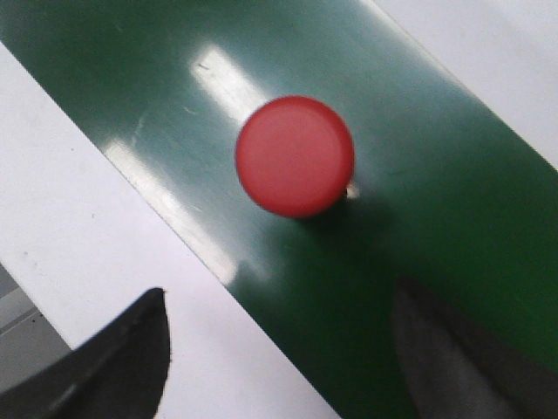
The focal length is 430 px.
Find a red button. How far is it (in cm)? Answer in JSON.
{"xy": [295, 152], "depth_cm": 11.8}
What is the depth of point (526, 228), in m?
0.19
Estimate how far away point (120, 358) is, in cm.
8.5
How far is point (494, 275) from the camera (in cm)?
19.5
